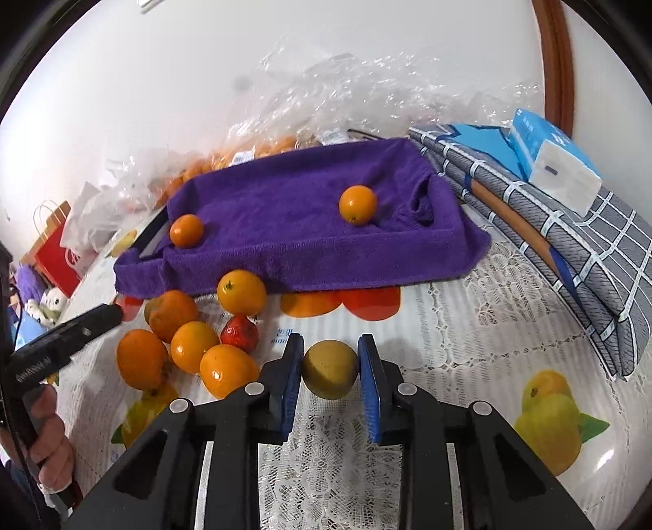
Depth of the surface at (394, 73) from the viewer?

0.32 m

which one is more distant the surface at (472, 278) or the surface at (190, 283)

the surface at (190, 283)

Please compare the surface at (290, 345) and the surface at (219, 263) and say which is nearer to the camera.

the surface at (290, 345)

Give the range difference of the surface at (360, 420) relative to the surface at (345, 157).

-0.19 m

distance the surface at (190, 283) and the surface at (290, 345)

0.12 m

